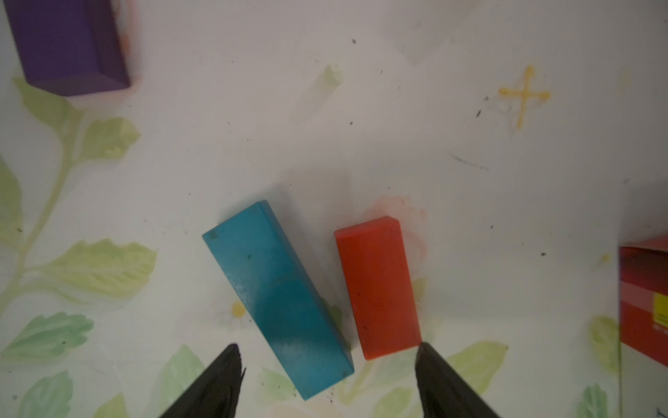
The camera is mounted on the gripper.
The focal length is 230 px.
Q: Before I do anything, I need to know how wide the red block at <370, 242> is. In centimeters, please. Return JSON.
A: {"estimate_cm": 2.9}
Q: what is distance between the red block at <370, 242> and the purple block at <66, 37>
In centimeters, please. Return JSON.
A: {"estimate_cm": 13.9}
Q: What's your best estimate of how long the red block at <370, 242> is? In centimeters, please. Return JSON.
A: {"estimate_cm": 6.2}
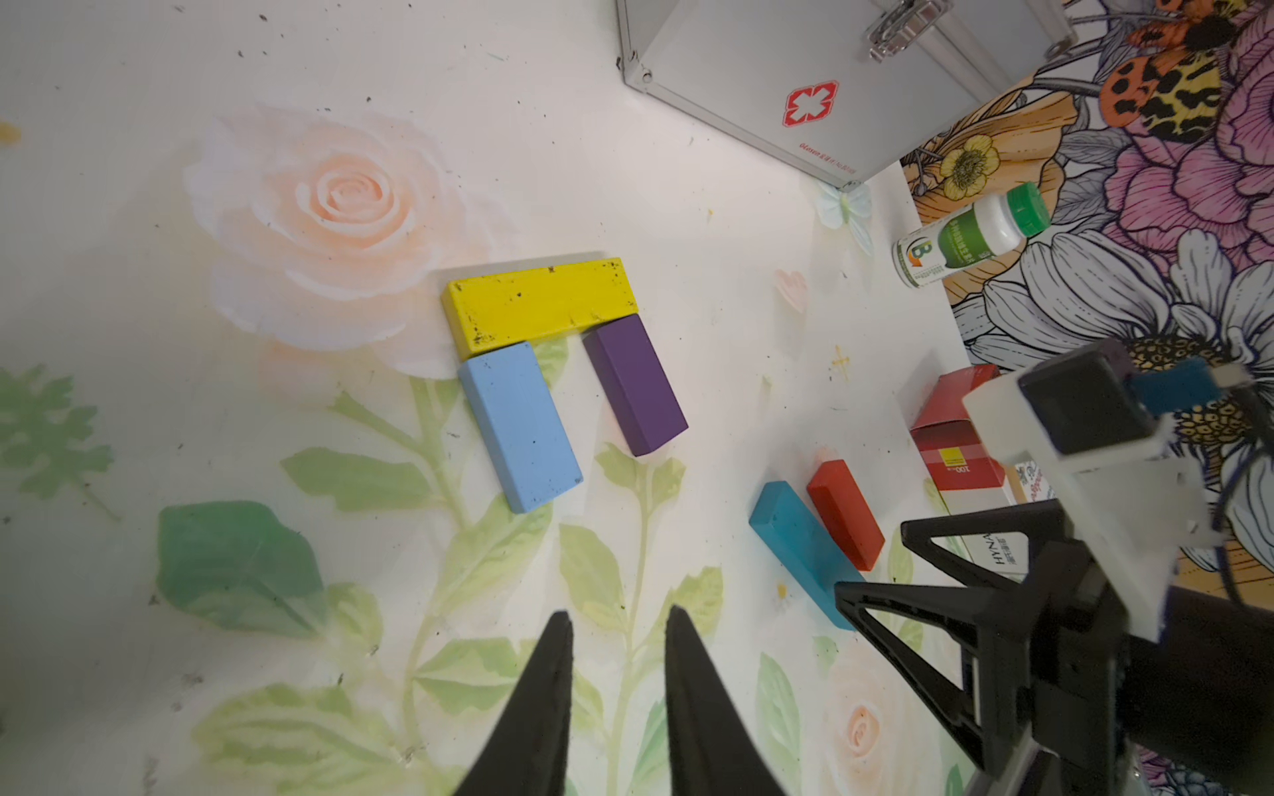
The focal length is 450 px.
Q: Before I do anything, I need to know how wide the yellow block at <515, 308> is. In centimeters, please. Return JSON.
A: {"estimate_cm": 3.0}
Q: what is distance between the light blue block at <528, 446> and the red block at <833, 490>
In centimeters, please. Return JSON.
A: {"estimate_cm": 20.3}
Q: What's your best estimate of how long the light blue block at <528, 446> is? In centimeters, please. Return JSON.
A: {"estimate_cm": 6.1}
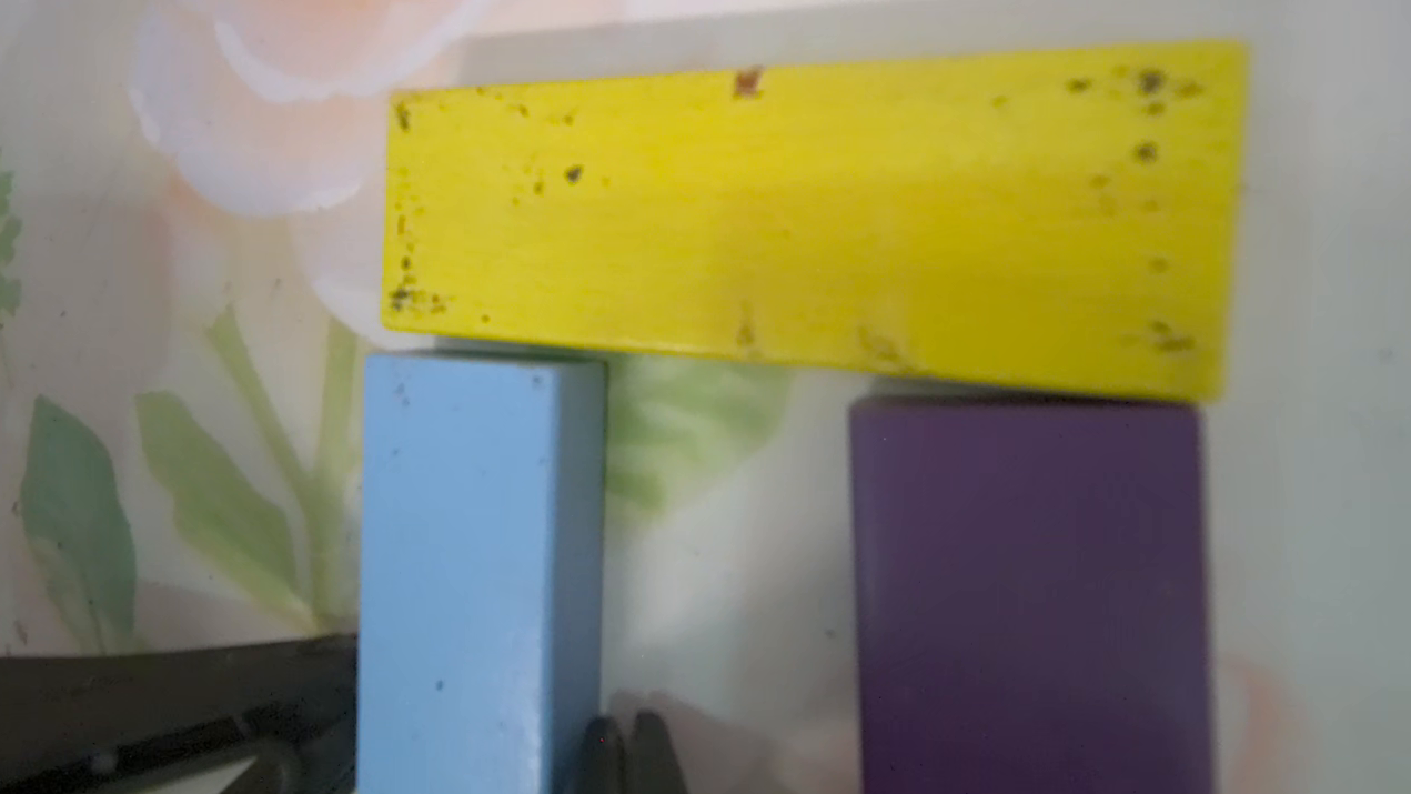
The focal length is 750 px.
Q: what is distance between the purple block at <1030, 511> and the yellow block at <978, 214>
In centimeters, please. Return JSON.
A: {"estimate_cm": 2.6}
